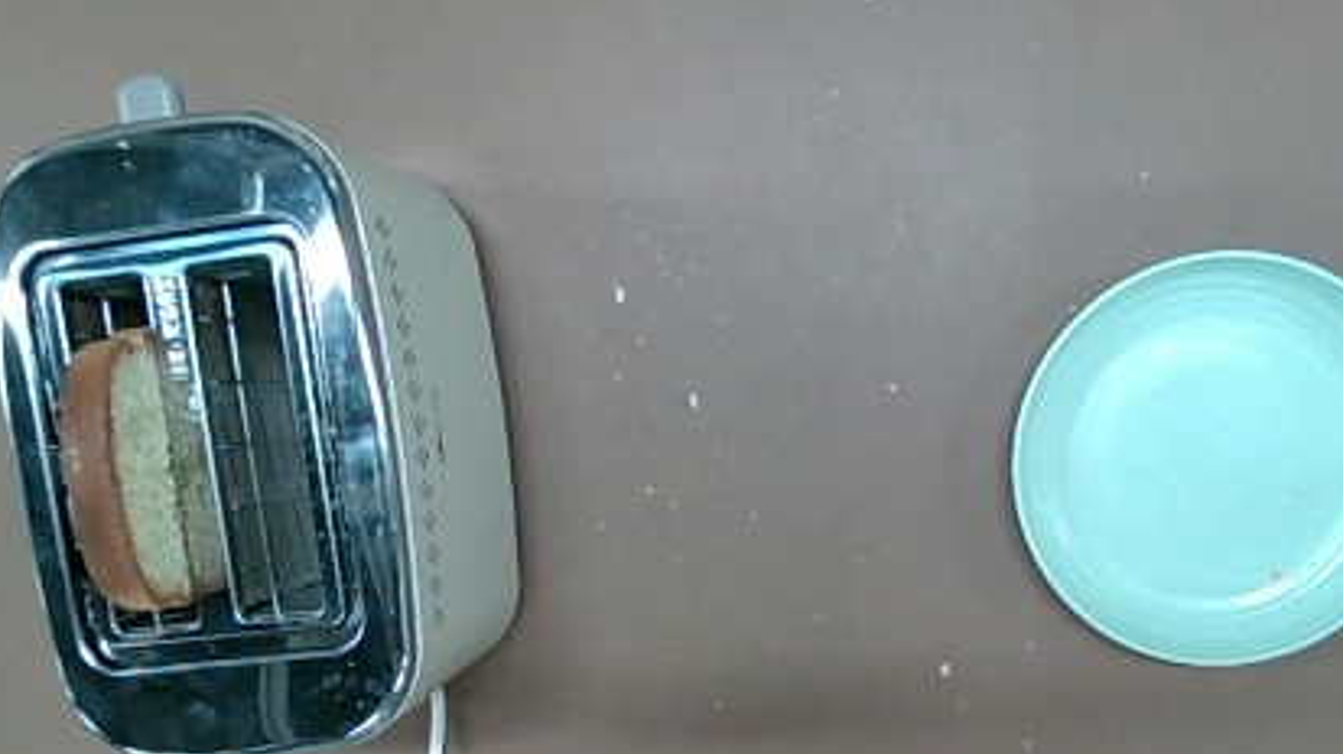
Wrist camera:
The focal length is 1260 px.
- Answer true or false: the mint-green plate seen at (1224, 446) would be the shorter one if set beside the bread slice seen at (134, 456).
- false
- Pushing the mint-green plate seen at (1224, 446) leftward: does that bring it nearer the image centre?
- yes
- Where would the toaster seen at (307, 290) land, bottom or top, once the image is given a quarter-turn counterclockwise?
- bottom
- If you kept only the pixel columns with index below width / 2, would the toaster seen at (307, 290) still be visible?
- yes
